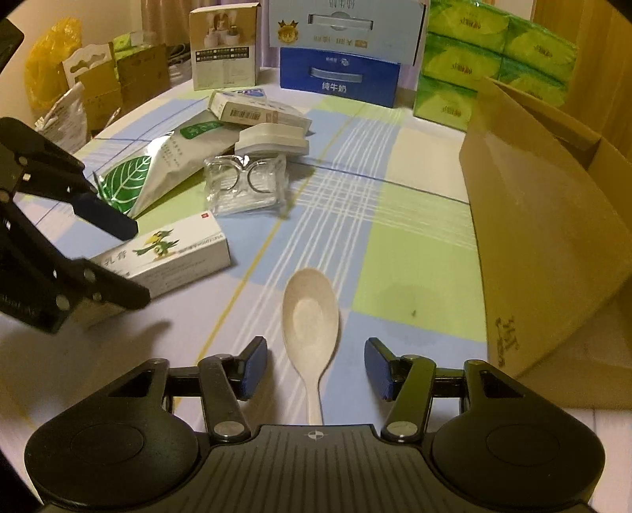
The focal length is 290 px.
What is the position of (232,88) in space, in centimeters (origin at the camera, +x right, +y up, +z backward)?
(-16.7, 37.2, -49.4)

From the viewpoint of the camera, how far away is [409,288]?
208 millimetres

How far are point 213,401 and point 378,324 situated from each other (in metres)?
0.137

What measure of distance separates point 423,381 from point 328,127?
0.381 metres

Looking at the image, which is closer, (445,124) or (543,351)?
(543,351)

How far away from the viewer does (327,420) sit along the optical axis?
14.4cm

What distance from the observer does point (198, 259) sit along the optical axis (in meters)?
0.188

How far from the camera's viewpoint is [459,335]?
182 millimetres

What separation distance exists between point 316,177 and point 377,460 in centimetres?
28.2

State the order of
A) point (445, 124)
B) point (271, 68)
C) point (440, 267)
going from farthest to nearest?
point (271, 68)
point (445, 124)
point (440, 267)

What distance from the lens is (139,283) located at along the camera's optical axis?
0.169m

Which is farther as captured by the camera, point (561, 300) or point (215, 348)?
point (215, 348)

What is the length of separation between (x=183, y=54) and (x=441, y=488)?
5.479ft

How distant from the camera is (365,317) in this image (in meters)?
0.189

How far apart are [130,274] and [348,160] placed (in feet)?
0.842

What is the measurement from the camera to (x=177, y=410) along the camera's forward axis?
0.455ft

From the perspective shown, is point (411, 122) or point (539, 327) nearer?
point (539, 327)

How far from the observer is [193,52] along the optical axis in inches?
16.59

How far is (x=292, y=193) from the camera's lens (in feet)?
0.897

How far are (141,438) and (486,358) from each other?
198mm

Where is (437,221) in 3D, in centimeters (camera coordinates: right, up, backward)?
(11.6, 4.9, -26.2)

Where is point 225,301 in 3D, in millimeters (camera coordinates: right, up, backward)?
(-59, -18, -189)

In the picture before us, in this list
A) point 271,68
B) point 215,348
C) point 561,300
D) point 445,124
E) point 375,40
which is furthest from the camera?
point 271,68
